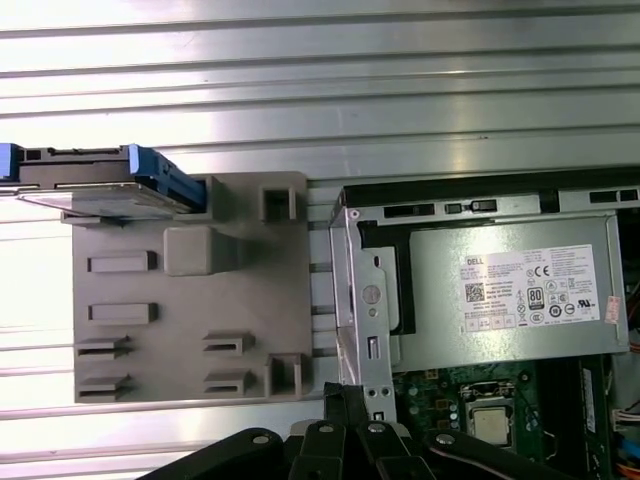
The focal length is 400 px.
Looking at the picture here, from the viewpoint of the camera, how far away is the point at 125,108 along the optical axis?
0.374 meters

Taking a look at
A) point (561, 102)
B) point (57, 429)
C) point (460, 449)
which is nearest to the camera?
point (460, 449)

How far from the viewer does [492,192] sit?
0.207 m

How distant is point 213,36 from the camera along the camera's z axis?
37.8cm

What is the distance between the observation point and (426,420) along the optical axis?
0.349 m

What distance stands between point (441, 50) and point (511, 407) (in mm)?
340

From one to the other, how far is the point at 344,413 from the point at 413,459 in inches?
1.68

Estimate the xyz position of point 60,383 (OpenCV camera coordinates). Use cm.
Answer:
(-24.1, 12.9, 36.3)

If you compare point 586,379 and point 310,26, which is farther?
point 310,26

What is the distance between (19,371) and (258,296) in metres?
0.233

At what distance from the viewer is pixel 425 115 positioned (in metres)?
0.381

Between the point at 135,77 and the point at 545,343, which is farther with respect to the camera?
the point at 135,77

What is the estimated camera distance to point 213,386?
337 mm

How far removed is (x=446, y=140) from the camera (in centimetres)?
38.0

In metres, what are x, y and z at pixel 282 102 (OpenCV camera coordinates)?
(-0.036, -0.136, 0.377)

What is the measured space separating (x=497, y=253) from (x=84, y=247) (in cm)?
34.5

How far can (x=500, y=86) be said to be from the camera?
0.384m
